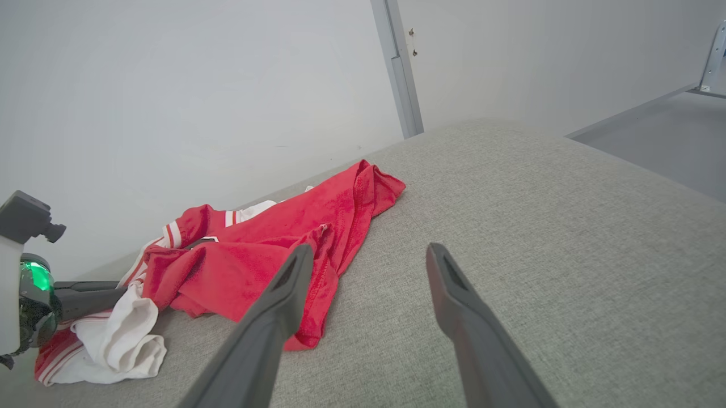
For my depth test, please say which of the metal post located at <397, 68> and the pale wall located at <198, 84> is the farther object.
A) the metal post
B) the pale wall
A) the metal post
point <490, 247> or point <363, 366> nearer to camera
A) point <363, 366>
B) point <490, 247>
A) point <363, 366>
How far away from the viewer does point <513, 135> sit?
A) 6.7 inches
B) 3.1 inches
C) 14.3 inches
C) 14.3 inches
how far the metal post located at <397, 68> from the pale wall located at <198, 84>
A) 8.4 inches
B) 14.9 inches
B) 14.9 inches
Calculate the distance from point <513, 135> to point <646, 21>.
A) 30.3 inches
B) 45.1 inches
A) 30.3 inches
